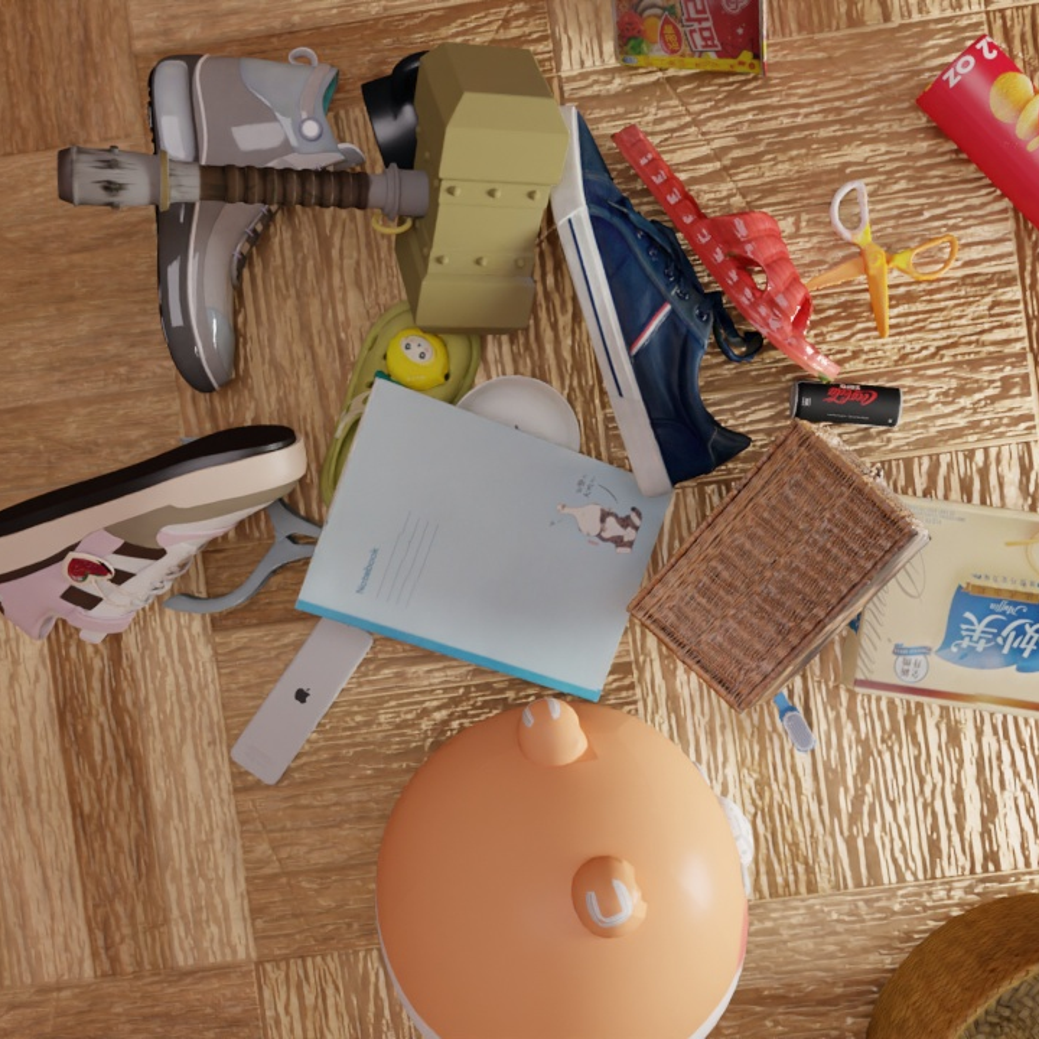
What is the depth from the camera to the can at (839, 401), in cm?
101.7
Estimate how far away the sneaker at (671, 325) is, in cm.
97.8
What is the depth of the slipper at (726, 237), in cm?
98.6
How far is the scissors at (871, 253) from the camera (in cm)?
102.5
